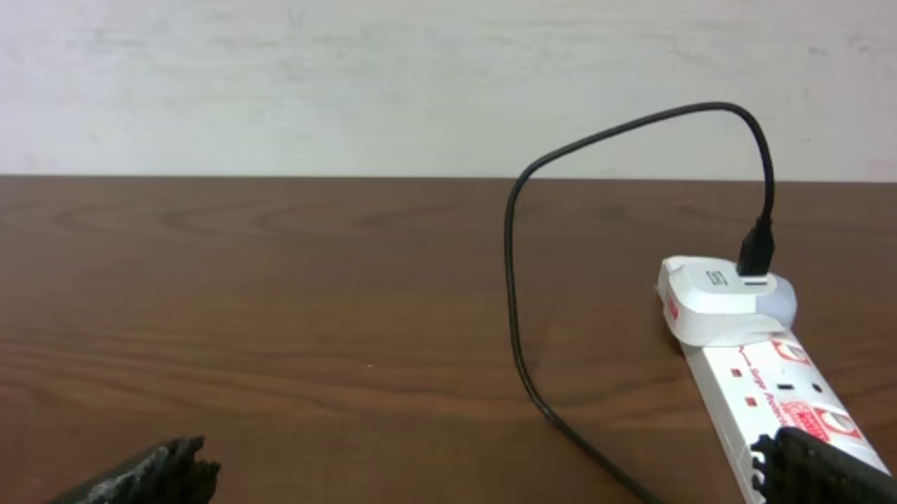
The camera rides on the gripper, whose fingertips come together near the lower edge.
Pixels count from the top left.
Which direction, left or right, aligns the end effector with the small connector?
Right.
Along the gripper's pointing direction, how far is the fingertip plane from the small connector?
0.237m.
